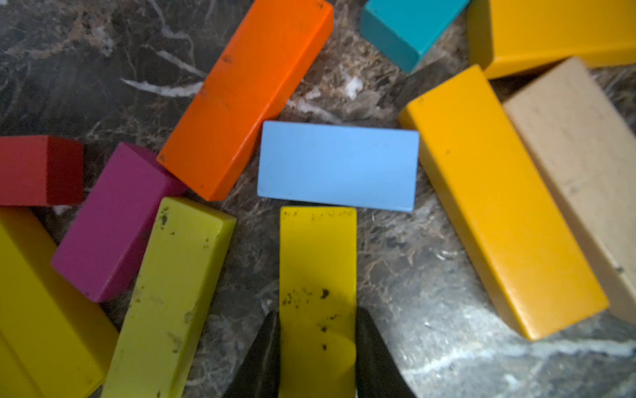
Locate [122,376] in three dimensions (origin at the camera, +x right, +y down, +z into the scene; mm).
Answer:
(-80, 72, 93)

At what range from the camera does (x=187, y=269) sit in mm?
92

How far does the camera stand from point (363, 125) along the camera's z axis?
0.324 ft

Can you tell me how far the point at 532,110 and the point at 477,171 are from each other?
0.028 m

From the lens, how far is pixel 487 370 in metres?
0.092

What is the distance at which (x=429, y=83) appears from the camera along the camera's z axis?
0.096 meters

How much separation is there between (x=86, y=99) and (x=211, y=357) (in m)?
0.136

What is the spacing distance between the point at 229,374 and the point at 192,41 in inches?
5.85

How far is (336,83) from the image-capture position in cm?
10.0

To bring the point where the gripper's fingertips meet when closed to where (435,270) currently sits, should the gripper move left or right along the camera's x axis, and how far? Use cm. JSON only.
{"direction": "right", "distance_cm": 5.2}

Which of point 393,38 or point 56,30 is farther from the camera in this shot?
point 56,30

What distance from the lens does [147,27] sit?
0.111 metres

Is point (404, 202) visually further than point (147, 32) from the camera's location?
No

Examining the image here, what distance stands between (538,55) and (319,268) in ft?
0.352

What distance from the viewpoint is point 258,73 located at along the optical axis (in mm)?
90

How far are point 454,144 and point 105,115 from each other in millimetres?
161

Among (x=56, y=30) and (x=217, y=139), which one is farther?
(x=56, y=30)

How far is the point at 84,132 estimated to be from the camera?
11.3cm

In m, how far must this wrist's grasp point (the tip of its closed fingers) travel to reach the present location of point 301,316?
0.013

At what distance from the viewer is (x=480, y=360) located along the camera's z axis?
0.092m

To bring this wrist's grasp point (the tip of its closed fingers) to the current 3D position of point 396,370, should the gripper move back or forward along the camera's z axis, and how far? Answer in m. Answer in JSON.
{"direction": "back", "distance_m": 0.033}

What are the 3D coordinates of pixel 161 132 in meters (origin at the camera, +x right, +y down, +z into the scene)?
(-0.074, -0.028, 0.109)

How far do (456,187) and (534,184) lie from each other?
2.6 cm

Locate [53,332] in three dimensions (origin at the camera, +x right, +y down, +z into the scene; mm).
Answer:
(-113, 57, 97)

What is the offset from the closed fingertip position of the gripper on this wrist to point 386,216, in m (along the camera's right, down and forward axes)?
(0.032, -0.041, 0.002)
